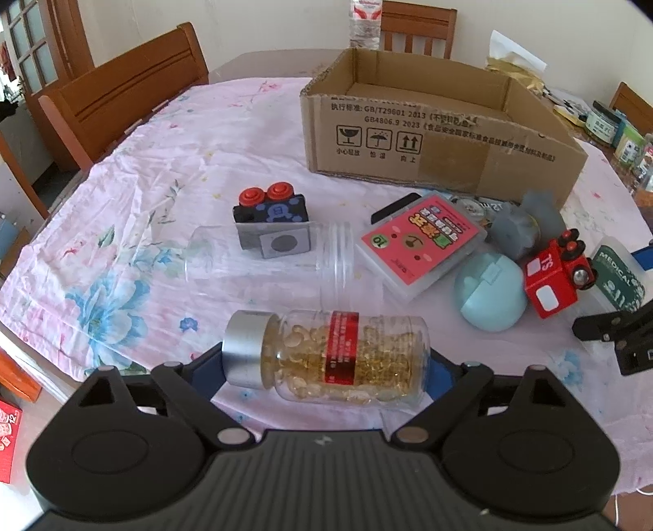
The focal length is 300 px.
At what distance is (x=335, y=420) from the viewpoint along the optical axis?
143 millimetres

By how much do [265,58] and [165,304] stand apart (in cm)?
64.0

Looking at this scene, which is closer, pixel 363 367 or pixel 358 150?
pixel 363 367

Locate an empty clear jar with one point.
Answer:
[265, 262]

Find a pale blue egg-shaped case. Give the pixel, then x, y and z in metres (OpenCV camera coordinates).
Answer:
(490, 294), at (0.100, 0.012, 0.162)

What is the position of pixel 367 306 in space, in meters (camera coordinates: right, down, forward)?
(0.027, 0.019, 0.184)

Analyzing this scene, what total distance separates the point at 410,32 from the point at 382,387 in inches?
52.62

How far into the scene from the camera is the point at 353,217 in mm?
229

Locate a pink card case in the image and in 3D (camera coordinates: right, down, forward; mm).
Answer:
(420, 241), at (63, -21, 189)

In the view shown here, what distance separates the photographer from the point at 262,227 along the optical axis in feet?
0.518

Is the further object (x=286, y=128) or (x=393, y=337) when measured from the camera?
(x=286, y=128)

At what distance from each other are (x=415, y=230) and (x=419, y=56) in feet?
1.052

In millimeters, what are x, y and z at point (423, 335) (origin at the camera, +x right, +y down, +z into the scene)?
(42, 26, 123)

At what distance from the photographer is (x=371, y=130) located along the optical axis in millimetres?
216

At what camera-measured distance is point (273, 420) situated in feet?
0.467

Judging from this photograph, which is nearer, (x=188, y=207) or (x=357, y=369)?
(x=357, y=369)

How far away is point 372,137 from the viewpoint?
22.1 cm

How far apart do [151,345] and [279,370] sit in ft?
0.330

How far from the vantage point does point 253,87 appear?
41.1cm

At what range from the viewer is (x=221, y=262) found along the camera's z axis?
0.496 ft
